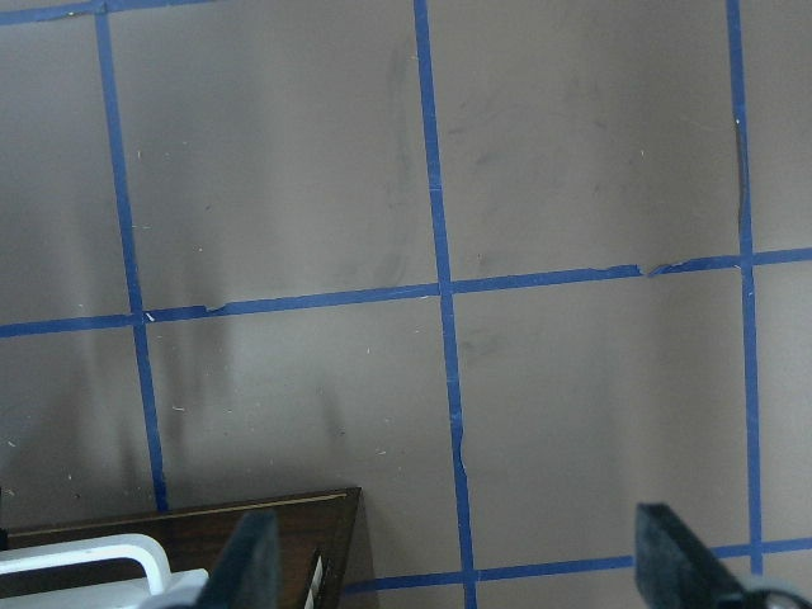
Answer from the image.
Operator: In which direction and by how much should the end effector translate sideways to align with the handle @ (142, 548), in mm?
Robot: 172 mm left
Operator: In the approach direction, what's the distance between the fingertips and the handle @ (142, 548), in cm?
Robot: 17.8 cm
